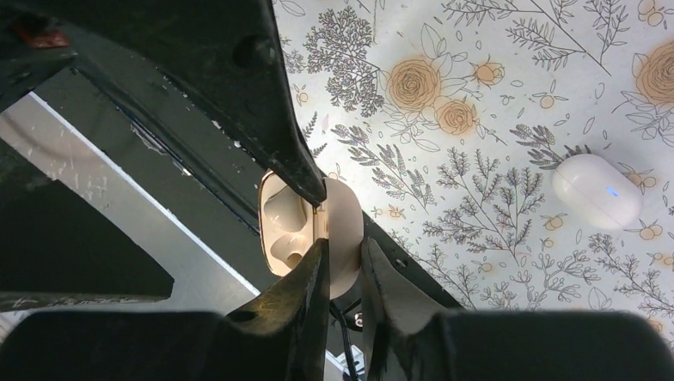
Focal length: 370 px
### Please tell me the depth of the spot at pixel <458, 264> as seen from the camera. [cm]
Maybe 33.6cm.

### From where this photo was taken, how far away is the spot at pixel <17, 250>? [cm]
About 10.1cm from the camera.

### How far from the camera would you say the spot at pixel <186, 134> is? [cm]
Depth: 35.9cm.

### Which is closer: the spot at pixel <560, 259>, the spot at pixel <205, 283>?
The spot at pixel <560, 259> is closer.

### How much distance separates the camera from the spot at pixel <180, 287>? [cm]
Its depth is about 44.0cm.

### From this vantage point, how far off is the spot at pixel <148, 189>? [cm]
I'd estimate 39.6cm.

